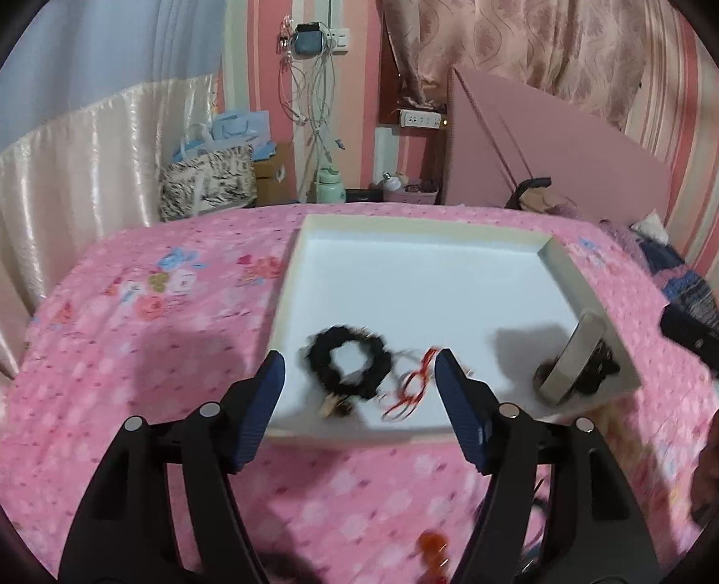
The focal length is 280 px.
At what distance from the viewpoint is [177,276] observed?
0.852ft

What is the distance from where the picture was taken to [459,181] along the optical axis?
87.4 centimetres

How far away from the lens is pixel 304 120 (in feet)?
2.667

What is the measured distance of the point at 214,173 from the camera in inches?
20.41

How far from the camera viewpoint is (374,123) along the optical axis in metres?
0.847

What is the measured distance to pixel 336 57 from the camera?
0.668 metres

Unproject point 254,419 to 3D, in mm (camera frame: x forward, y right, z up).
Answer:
(78, -33, -40)

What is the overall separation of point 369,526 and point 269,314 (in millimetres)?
188

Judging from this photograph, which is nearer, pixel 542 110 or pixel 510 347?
pixel 510 347

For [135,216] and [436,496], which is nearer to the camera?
[436,496]

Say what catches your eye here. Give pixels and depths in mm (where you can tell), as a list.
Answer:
- black scrunchie (347, 361): 210 mm
- white tray (422, 232): 316 mm
- pink floral bedspread (131, 336): 199 mm
- red cord bracelet (411, 386)
- watch (570, 359): 158 mm

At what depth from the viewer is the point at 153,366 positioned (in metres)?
0.185

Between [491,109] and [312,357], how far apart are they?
98.7 centimetres

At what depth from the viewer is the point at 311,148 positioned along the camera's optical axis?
88.6 centimetres

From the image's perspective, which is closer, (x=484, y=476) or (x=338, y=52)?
(x=484, y=476)

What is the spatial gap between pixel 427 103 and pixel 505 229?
2.527 ft

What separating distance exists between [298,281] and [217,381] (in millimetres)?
119

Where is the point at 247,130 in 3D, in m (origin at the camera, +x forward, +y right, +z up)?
(0.738, -0.358, 0.512)
